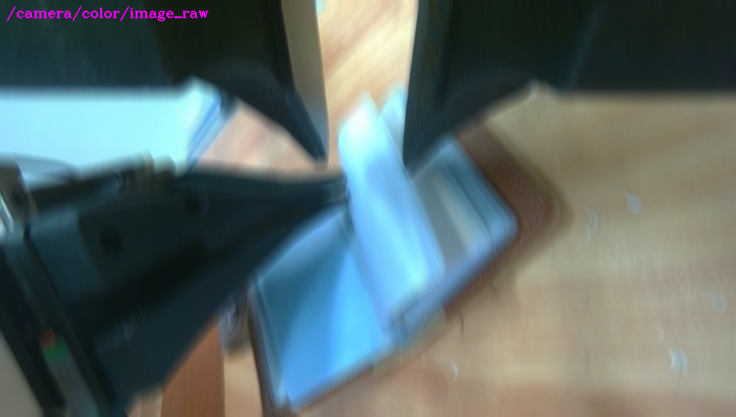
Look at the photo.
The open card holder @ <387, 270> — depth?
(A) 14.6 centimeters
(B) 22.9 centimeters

A

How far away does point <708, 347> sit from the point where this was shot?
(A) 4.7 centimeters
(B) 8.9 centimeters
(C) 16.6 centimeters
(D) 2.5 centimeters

B

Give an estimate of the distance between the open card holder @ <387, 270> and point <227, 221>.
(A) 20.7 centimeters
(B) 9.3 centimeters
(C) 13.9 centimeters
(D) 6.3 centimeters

D

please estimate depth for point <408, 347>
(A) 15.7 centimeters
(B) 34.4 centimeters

A

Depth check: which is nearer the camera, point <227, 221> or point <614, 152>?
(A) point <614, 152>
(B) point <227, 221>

A

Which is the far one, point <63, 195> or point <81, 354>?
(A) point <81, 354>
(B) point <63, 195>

B

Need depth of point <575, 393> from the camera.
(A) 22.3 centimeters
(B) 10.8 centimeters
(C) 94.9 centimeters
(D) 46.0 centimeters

B

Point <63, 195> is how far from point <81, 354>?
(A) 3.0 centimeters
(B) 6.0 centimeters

B

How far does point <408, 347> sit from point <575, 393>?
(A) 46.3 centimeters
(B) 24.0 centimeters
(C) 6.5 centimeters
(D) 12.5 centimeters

C

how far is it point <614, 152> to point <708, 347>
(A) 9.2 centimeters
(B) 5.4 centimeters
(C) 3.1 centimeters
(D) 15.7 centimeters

B

